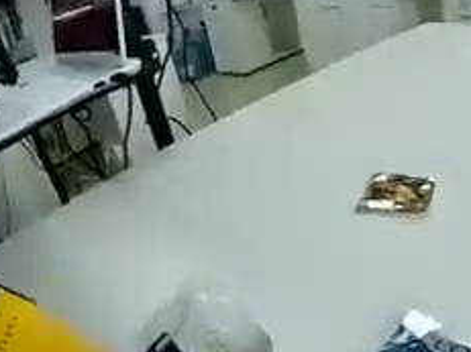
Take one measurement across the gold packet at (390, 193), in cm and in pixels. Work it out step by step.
Actual size ≈ 6.4 cm
Edges: (363, 193), (433, 193)
Apparent size = 433 - 363 = 70 px
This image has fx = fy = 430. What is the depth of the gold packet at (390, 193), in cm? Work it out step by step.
Distance = focal length · actual size / apparent size = 430 · 6.4 / 70 = 39.3 cm
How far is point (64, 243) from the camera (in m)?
0.43
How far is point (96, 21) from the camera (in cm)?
53.7
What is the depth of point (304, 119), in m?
0.58
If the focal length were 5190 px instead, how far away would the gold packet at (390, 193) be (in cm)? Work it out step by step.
Distance = focal length · actual size / apparent size = 5190 · 6.4 / 70 = 474.5 cm
